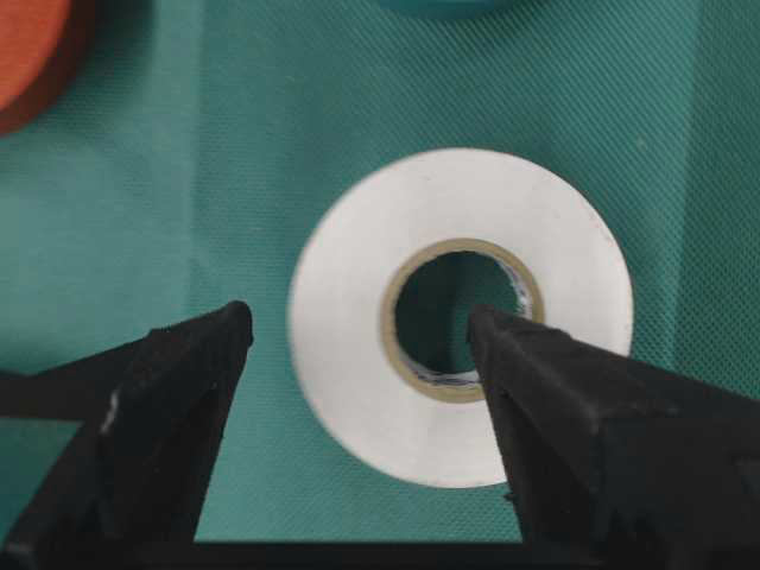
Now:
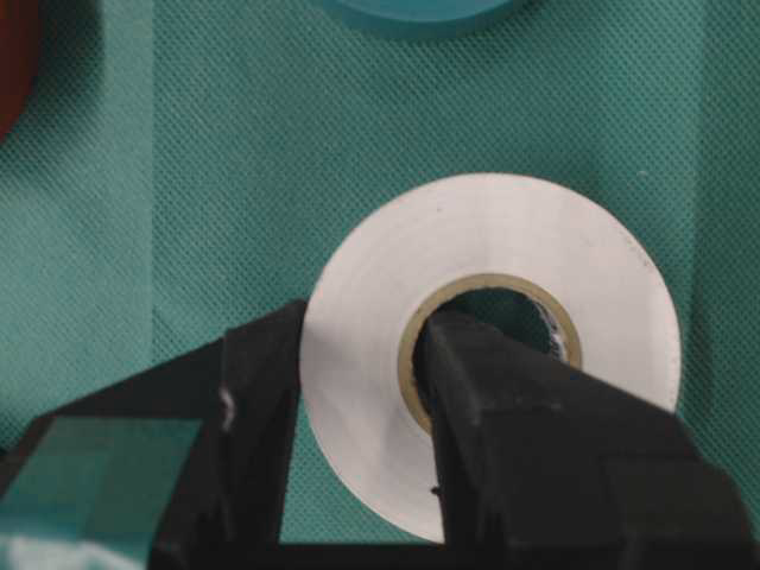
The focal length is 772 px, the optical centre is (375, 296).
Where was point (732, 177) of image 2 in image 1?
[723, 151]
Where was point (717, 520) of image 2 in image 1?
on the gripper
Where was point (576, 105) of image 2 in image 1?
[583, 81]
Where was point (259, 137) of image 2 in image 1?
[295, 102]
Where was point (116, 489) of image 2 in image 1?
on the gripper
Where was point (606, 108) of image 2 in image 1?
[610, 85]
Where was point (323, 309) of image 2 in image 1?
moved
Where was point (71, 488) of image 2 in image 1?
on the gripper
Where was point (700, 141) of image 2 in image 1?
[694, 118]
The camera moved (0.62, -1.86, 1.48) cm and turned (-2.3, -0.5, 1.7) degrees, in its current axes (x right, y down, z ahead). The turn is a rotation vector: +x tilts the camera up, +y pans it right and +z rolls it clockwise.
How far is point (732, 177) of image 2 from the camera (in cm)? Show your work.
In image 1: (723, 151)
Lens distortion: small
Corrected for the turn = (723, 151) rotated by (2.3, 0.5, -1.7) degrees = (729, 107)
Parallax in y = 107 - 177 = -70 px
Pixels from centre = 107 - 296 = -189 px
Depth = (focal length · move down - pixels from centre · move ahead) / parallax = (772 · (-1.86) - (-189) · 1.48) / (-70) = (-1435.92 - (-279.72)) / (-70) = -1156.2 / (-70) = 16.5 cm
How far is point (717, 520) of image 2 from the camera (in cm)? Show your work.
In image 1: it moves with the camera, so can't triangulate
Depth by eye ≈ 7.7 cm
